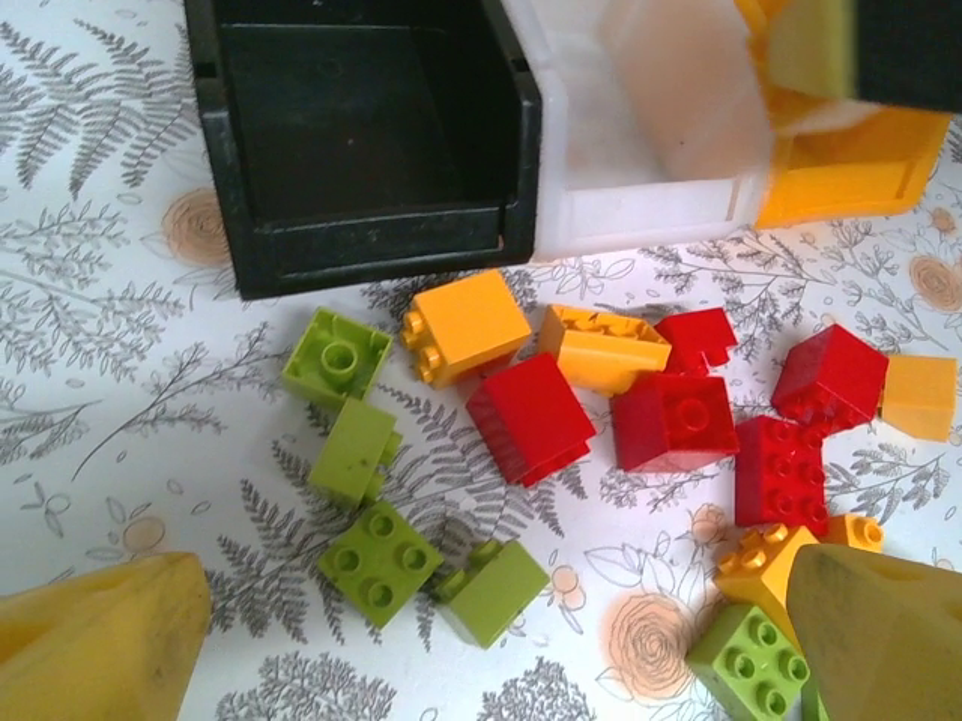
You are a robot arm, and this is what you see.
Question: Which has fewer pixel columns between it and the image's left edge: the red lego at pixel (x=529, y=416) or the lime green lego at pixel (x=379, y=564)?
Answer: The lime green lego

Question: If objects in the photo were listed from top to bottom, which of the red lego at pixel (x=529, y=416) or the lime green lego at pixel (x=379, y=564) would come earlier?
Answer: The red lego

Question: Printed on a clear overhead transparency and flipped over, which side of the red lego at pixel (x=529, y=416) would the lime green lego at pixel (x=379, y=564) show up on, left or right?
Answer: Right

